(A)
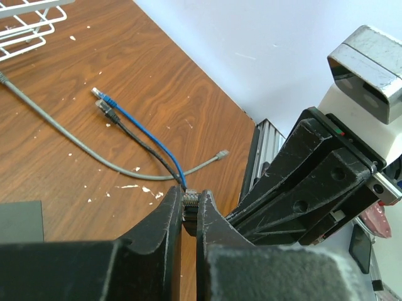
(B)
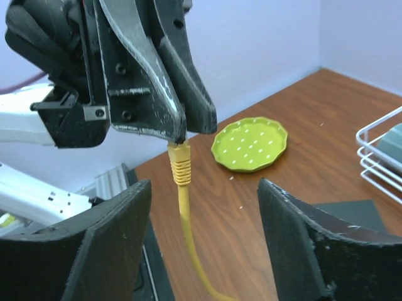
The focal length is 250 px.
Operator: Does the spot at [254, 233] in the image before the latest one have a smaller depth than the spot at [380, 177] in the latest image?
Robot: yes
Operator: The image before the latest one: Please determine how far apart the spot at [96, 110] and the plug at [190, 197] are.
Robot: about 0.319 m
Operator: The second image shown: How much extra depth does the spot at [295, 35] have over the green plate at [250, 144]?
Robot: about 0.100 m
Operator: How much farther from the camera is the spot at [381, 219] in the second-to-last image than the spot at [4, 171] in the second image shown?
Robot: 0.475 m
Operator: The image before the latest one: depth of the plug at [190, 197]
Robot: about 0.123 m
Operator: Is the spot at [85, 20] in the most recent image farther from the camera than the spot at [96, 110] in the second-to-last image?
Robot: no
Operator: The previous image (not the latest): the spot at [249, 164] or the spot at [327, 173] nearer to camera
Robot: the spot at [327, 173]
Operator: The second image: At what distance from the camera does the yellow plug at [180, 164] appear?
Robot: about 0.135 m
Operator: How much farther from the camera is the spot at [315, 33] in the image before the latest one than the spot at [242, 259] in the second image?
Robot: 0.150 m
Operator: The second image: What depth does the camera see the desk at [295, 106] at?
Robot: about 0.720 m
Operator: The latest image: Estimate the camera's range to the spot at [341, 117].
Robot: about 0.633 m
